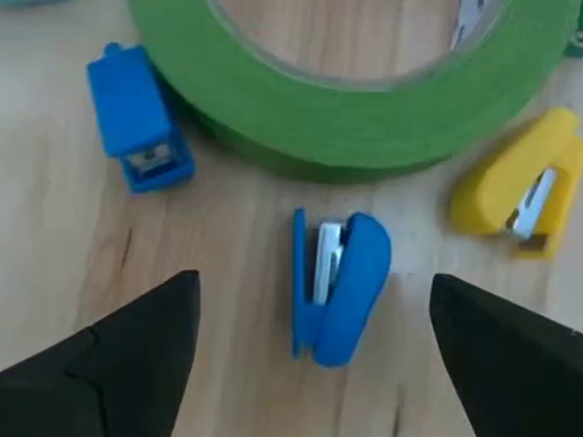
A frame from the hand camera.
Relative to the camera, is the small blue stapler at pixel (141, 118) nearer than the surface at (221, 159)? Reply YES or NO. YES
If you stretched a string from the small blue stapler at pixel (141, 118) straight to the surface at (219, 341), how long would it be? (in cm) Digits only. 6
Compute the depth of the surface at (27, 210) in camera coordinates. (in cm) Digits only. 13
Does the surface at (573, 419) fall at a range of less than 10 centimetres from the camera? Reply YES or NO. YES
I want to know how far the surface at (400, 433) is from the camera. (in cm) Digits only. 13
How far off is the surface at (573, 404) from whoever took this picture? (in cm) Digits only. 6
